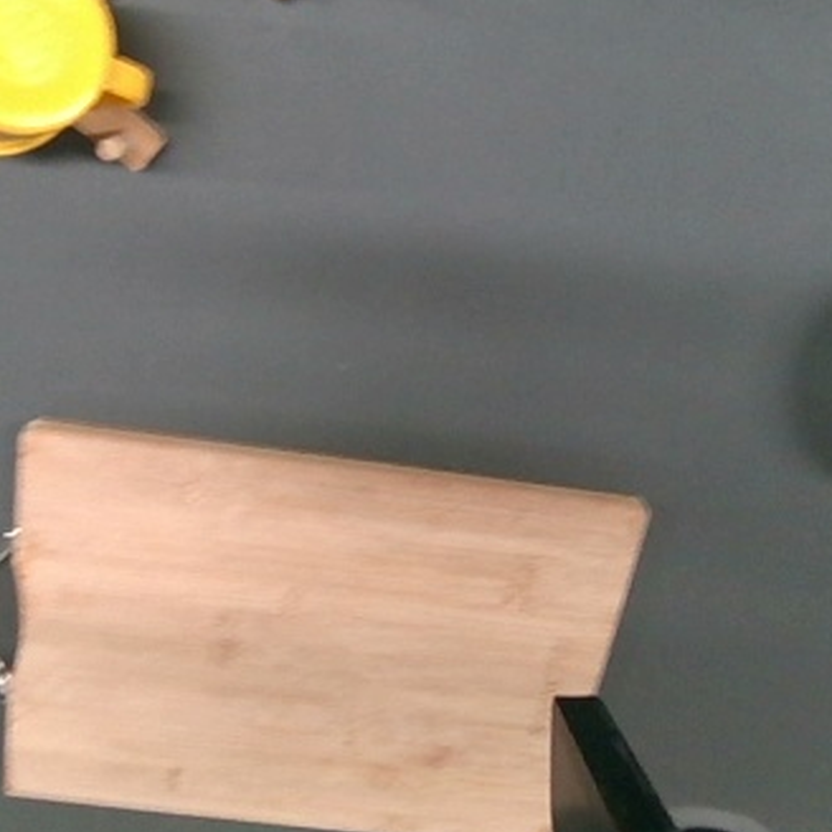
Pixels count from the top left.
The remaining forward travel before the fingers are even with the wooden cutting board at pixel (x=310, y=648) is 379 millimeters.
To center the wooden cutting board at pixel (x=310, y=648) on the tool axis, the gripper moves 1 millimeter left and 116 millimeters down.
